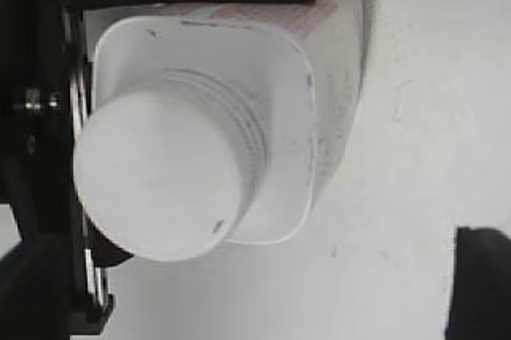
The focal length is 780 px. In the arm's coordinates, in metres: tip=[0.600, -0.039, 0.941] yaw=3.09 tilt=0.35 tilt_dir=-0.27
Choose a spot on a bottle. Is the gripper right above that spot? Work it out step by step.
Bottle: at (212, 139)
Going straight down, the gripper lands at: (410, 48)
Error right in the picture ≈ -0.023 m
Error up in the picture ≈ 0.008 m, ignoring height (the point only appears below the landing spot because of the viewpoint)
Picture right, in the arm's axes = (cos(yaw), sin(yaw)) = (cos(3.09), sin(3.09)) = (-0.999, 0.052)
Picture up, in the arm's axes = (-sin(yaw), cos(yaw)) = (-0.052, -0.999)
Move = error right * picture right + error up * picture up = -0.023 * (-0.999, 0.052) + 0.008 * (-0.052, -0.999) = (0.023, -0.009) m
Goal = tip + move = (0.600, -0.039) + (0.023, -0.009) = (0.623, -0.048) m
Length of the move = sqrt(0.023^2 + (-0.009)^2) = 0.025 m
Lined up (within 0.02 m)? 0.025 >= 0.02, so no
